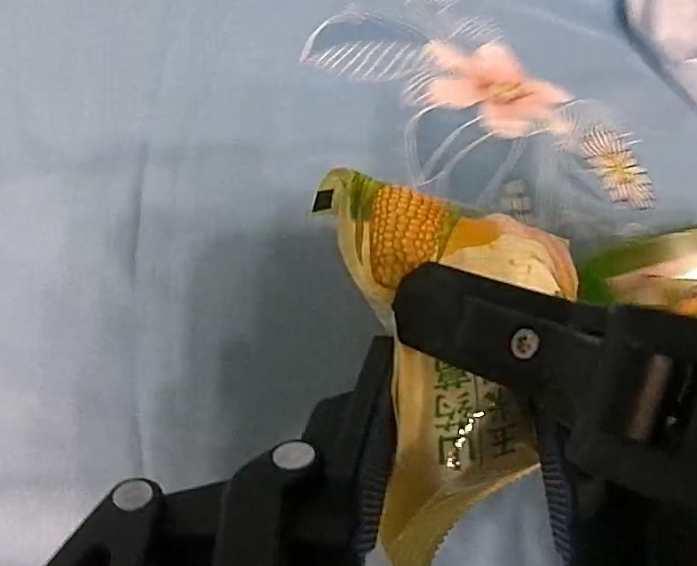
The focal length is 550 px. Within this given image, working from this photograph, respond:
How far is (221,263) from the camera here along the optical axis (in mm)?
230

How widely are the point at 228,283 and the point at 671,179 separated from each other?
0.35m

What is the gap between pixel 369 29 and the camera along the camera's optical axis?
337mm

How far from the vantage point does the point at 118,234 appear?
220 millimetres

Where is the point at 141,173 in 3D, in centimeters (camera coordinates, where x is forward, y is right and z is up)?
(23.8, -9.8, 4.7)

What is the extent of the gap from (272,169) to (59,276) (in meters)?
0.12

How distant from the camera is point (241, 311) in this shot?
22.2 cm

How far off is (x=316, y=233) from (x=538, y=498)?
0.15 metres

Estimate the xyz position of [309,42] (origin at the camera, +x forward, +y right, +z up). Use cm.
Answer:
(31.4, -2.9, 14.7)

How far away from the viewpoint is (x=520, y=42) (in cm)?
38.2

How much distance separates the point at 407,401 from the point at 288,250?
0.14 m

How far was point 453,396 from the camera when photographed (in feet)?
0.34

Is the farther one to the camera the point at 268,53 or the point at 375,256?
the point at 268,53

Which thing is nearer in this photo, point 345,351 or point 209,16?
point 345,351

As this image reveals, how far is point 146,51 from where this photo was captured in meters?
0.27

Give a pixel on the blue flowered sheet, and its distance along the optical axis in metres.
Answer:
(75, 82), 0.248 metres

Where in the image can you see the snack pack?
(456, 449)

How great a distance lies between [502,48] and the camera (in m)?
0.37

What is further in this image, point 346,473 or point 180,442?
point 180,442
